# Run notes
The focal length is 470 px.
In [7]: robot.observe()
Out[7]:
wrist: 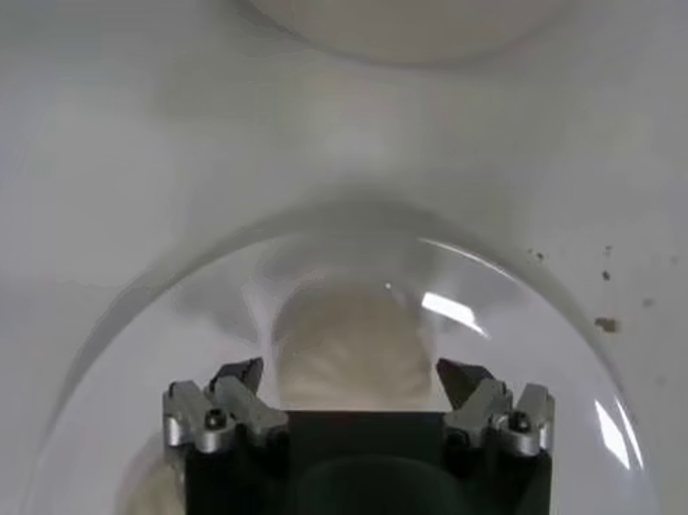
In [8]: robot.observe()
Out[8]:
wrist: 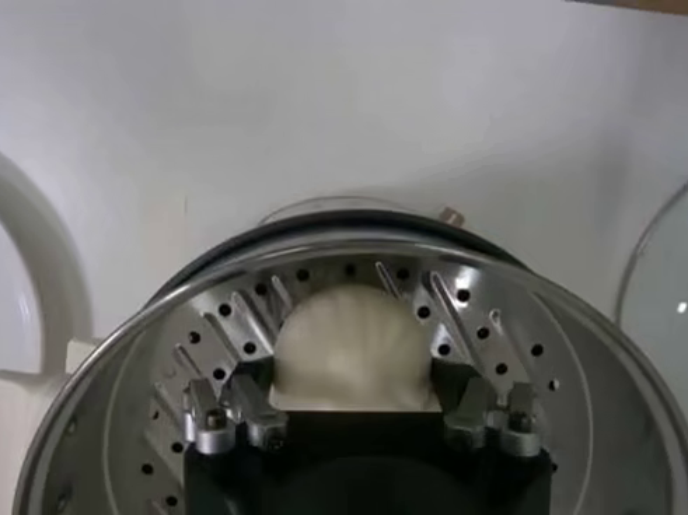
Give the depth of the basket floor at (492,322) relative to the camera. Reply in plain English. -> The camera is separated from the basket floor at (492,322) by 25.4 centimetres.
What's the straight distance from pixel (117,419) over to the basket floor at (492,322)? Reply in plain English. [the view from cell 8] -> Measured point to point, pixel (117,419) and the basket floor at (492,322) are 21.0 centimetres apart.
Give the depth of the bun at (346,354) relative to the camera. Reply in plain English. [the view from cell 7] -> In camera coordinates, the bun at (346,354) has a depth of 24.9 centimetres.
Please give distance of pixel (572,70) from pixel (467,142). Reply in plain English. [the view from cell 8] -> Measured point to point, pixel (572,70) and pixel (467,142) are 10.0 centimetres apart.
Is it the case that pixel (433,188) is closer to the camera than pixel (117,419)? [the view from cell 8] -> no
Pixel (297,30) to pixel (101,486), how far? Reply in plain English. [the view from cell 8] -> The actual distance between pixel (297,30) and pixel (101,486) is close to 33.0 centimetres.
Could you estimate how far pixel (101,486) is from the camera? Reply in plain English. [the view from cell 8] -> Pixel (101,486) is at a depth of 24.7 centimetres.
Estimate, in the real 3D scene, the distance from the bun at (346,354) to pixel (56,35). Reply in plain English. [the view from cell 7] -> A straight line from the bun at (346,354) to pixel (56,35) would be 24.5 centimetres long.
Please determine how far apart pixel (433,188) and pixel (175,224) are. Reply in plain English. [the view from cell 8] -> From pixel (433,188) to pixel (175,224) it is 21.3 centimetres.
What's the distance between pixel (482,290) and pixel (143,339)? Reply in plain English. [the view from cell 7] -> In the real scene, pixel (482,290) and pixel (143,339) are separated by 18.1 centimetres, point to point.
